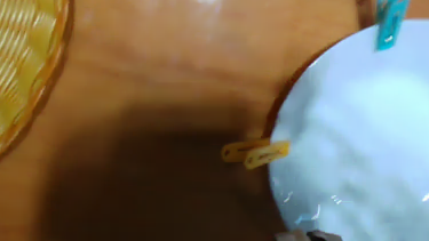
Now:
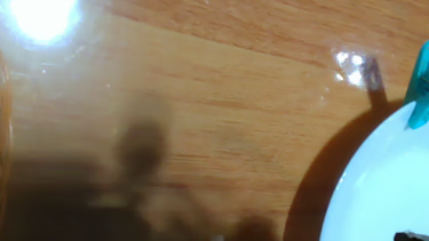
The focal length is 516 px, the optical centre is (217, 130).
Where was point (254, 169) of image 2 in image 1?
[248, 65]
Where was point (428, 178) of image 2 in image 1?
[402, 96]
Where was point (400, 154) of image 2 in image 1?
[375, 71]
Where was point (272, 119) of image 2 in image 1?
[267, 29]
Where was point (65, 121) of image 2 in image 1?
[114, 11]
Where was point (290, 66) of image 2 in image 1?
out of view
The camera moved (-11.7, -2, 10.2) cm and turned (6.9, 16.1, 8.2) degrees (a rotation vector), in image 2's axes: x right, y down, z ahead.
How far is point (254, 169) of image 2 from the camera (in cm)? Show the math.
Same point in image 1: (248, 65)
Lens distortion: small
Corrected for the turn = (248, 65) rotated by (-6.9, -16.1, -8.2) degrees = (96, 134)
Shift in x = 96 - 254 = -158 px
Pixels from centre = 96 - 217 = -121 px
Depth = (focal length * move right - pixels from centre * move ahead) / shift = (516 * (-11.7) - (-121) * 10.2) / (-158) = (-6037.2 - (-1234.2)) / (-158) = -4803 / (-158) = 30.4 cm
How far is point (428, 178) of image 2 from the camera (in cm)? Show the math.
Same point in image 1: (402, 96)
Lens distortion: small
Corrected for the turn = (402, 96) rotated by (-6.9, -16.1, -8.2) degrees = (248, 144)
Shift in x = 248 - 428 = -180 px
Pixels from centre = 248 - 217 = 31 px
Depth = (focal length * move right - pixels from centre * move ahead) / shift = (516 * (-11.7) - 31 * 10.2) / (-180) = (-6037.2 - 316.2) / (-180) = -6353.4 / (-180) = 35.3 cm
